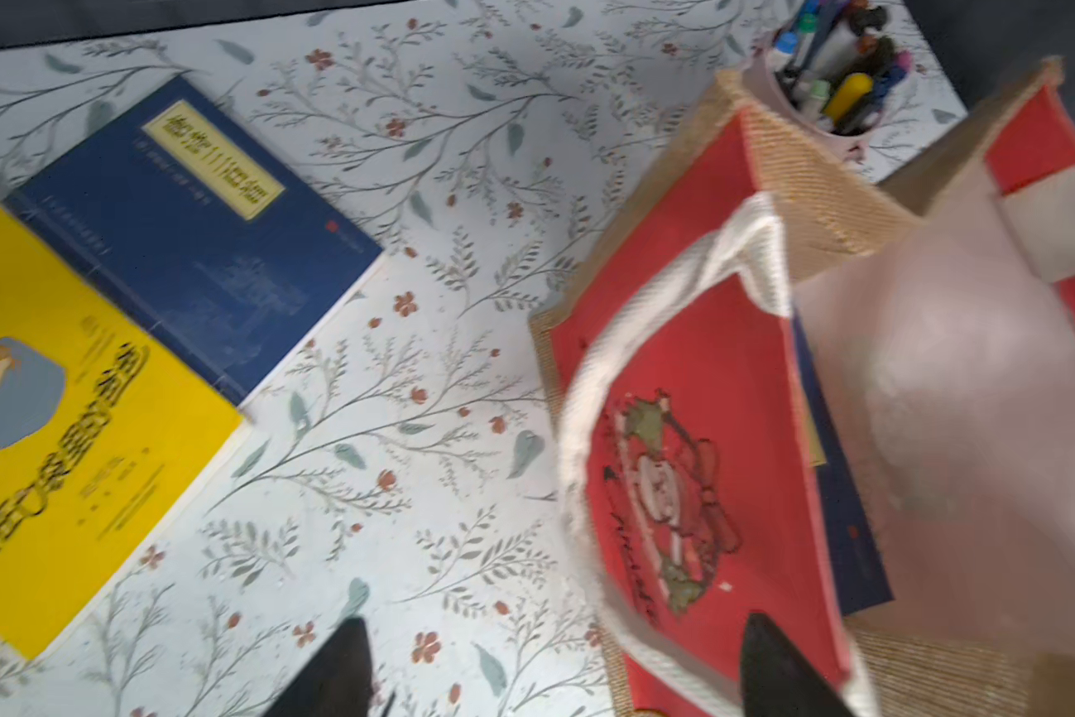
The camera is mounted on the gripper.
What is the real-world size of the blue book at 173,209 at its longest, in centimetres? Approximately 18.9 cm
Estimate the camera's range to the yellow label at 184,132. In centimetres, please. Approximately 37.5 cm
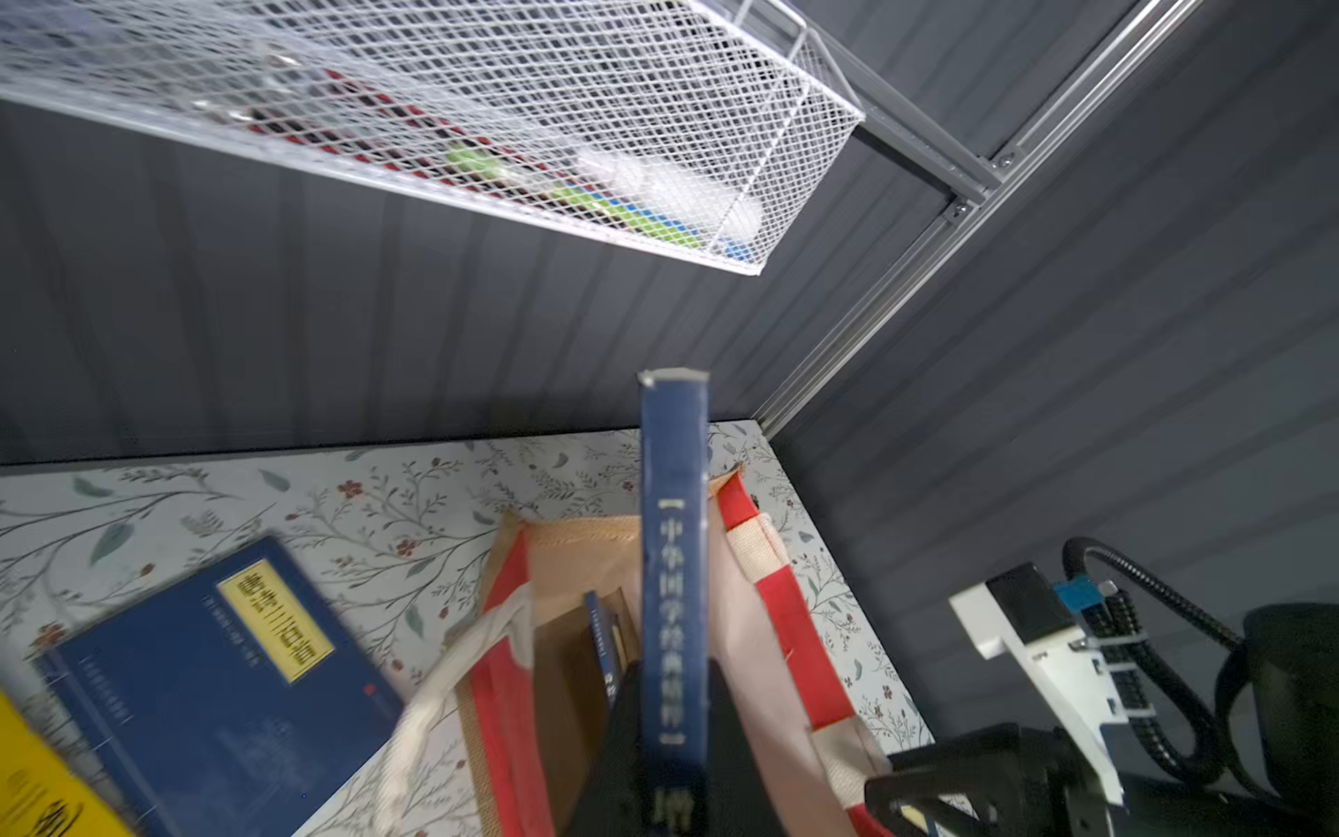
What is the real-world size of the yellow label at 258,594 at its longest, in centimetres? Approximately 9.2 cm
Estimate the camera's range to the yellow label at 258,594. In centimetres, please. Approximately 36.3 cm
